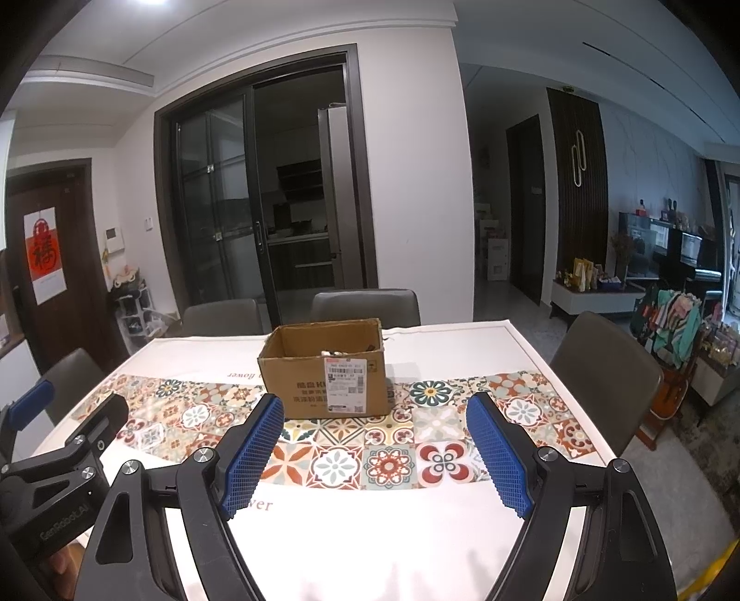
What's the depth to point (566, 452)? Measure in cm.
37.8
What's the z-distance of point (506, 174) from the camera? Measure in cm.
313.8
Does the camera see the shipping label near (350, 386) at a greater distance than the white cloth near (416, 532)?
yes
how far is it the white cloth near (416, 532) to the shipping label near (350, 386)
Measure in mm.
282
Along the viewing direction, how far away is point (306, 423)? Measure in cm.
53.7
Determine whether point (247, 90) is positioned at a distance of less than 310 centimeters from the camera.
yes
